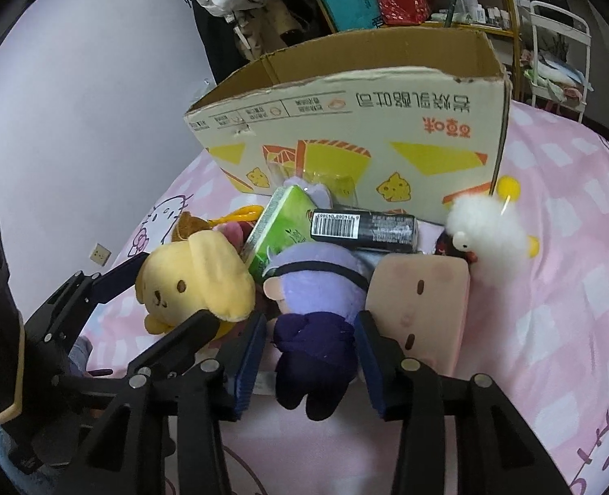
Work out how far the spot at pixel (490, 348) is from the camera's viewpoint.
Approx. 11.1 centimetres
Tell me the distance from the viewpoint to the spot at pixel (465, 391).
Approx. 6.1 centimetres
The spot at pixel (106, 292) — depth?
Approx. 13.4 centimetres
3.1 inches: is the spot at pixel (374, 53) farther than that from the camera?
Yes
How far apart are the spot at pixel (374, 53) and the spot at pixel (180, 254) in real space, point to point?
Approx. 24.6 centimetres
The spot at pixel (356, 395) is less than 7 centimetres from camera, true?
No
